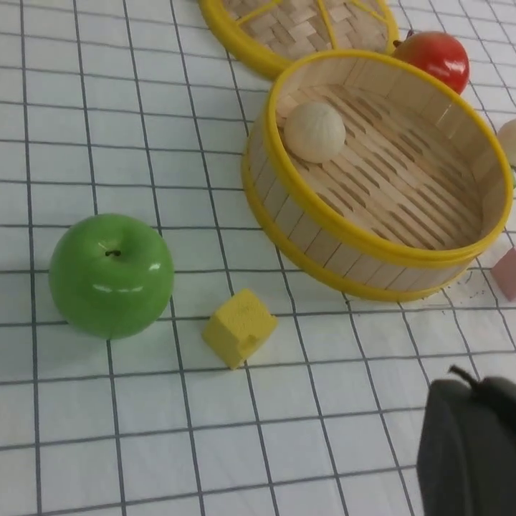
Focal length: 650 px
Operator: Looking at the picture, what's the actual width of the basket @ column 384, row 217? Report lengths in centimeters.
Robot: 21.4 centimeters
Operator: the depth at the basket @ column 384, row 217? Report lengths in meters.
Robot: 0.543 meters
